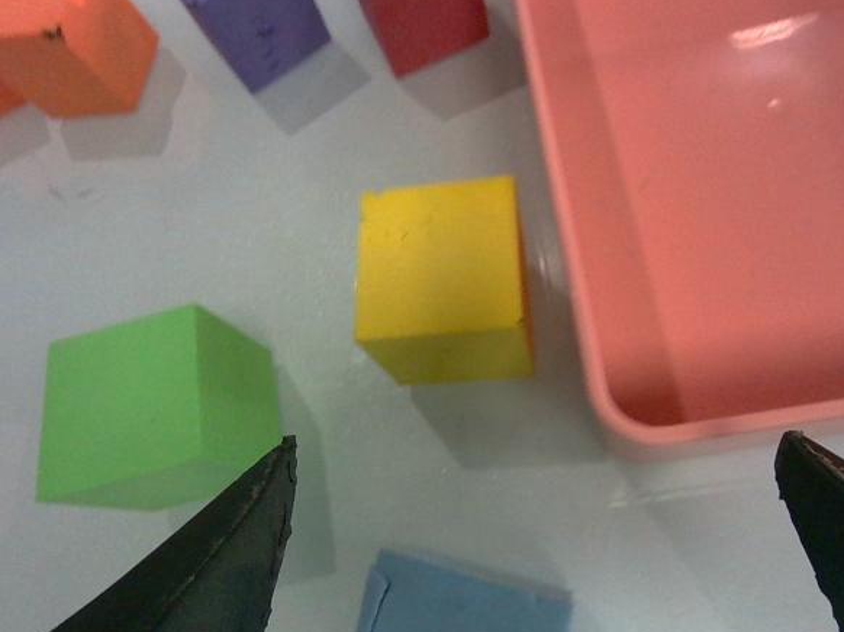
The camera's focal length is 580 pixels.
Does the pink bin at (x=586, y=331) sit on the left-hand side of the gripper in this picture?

no

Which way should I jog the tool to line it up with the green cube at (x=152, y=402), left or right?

left

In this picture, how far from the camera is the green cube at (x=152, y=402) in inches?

8.1

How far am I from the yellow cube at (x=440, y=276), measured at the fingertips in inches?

4.5

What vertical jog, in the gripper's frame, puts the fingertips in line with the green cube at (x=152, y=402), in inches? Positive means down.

2.3

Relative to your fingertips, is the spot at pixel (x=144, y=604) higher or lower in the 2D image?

lower

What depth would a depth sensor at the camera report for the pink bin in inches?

5.7

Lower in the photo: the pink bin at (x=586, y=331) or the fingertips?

the fingertips

